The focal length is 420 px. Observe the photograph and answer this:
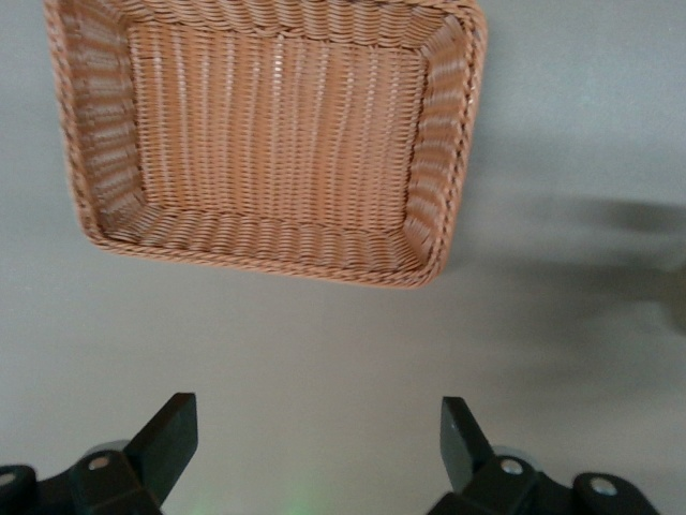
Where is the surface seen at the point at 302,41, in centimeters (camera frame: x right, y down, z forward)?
(-3.9, -20.0, 37.4)

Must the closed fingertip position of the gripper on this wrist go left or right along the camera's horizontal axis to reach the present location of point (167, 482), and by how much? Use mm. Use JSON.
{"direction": "left", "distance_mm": 45}

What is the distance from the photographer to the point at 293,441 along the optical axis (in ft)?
1.797

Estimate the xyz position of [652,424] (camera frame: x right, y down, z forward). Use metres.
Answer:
(0.382, 0.203, 0.514)

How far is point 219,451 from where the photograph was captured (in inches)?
22.03

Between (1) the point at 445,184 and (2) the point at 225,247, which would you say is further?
(2) the point at 225,247

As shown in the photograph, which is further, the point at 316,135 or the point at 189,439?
the point at 316,135

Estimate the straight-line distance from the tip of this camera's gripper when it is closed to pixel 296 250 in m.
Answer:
0.260

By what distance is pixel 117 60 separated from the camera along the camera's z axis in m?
0.375

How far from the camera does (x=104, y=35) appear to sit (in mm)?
360

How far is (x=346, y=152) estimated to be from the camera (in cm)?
40.8

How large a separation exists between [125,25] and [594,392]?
63.7 cm

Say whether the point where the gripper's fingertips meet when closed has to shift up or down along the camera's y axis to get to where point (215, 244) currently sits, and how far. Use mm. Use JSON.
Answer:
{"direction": "up", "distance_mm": 80}

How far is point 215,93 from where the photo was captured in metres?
0.393

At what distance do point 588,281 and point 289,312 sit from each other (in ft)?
1.095

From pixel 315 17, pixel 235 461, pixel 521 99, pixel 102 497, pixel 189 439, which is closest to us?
pixel 102 497

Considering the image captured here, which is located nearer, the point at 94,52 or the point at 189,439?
the point at 189,439

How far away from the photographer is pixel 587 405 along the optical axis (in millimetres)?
508

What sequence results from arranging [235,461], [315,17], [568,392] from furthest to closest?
[235,461] → [568,392] → [315,17]

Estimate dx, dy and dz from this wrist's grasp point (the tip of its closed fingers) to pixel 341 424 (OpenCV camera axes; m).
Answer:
(0.004, 0.147, 0.370)

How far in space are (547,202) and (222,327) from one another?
0.385 meters

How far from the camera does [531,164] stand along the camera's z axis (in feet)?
1.346

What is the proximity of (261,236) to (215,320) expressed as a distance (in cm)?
13.5

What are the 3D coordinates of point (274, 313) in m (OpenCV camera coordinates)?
(-0.083, 0.060, 0.482)

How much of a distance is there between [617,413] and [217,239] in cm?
52.0

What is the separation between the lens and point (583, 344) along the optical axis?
47.9 cm

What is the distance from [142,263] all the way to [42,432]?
0.309 metres
